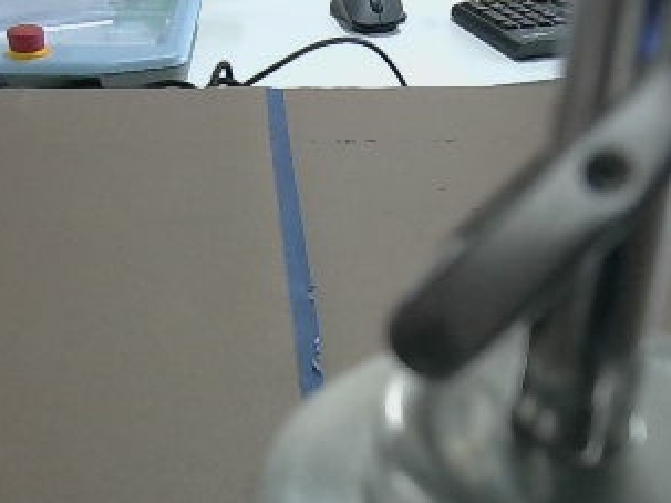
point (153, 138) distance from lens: 54 cm
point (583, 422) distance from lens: 16 cm
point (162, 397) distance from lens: 35 cm
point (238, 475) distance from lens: 32 cm
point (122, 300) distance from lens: 41 cm
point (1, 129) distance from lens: 55 cm
